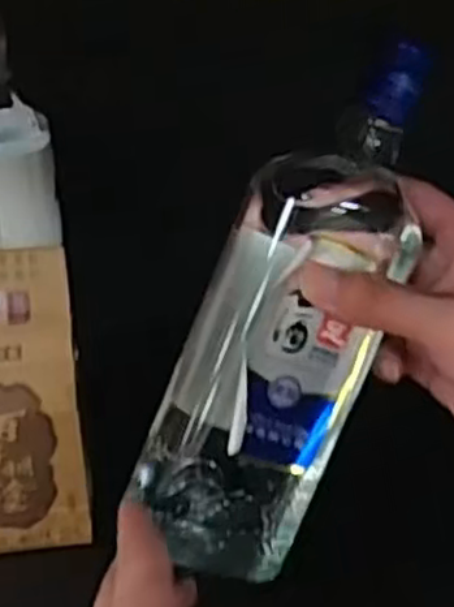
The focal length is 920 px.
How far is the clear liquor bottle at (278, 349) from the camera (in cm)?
39.2
